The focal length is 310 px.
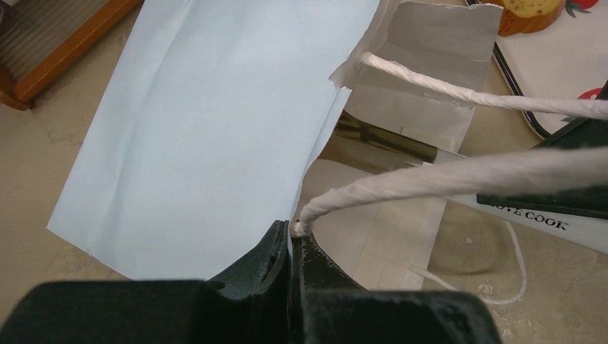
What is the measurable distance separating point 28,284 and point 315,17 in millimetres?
420

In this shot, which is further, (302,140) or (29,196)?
(29,196)

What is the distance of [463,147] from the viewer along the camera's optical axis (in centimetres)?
30.9

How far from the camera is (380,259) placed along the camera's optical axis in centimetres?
29.8

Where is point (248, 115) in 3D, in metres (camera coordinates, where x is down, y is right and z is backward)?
(-0.037, -0.037, -0.192)

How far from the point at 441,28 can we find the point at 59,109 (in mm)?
432

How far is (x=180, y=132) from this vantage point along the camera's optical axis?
0.689 ft

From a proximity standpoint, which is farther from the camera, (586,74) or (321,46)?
(586,74)

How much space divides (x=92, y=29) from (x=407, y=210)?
413mm

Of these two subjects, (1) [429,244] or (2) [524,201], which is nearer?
(2) [524,201]

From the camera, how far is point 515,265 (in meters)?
0.287

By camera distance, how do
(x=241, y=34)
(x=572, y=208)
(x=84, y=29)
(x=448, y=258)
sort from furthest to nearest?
1. (x=84, y=29)
2. (x=448, y=258)
3. (x=241, y=34)
4. (x=572, y=208)

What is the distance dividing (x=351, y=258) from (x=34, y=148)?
39.9 cm

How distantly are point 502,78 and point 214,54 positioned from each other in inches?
11.14

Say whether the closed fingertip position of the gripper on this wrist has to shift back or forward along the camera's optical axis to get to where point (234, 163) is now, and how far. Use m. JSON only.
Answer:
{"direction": "forward", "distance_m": 0.043}

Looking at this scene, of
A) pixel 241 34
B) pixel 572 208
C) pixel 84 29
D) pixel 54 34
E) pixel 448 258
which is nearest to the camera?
pixel 572 208

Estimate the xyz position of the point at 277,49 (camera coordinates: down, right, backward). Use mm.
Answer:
(-77, -19, -190)

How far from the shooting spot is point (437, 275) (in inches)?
11.59

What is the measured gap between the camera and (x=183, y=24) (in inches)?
8.79

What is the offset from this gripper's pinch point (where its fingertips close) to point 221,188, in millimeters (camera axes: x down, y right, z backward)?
(-15, -47, -44)

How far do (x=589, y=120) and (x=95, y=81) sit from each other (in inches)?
18.40

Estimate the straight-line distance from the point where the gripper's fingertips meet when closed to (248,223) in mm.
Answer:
41

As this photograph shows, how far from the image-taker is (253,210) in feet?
0.587

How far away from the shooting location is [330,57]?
17.1cm

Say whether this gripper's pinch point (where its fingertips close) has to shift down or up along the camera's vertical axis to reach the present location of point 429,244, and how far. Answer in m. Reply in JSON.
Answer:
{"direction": "down", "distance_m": 0.042}

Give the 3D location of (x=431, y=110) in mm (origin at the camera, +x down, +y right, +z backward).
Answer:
(-54, 101, -253)

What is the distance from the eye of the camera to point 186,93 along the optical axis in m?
0.213
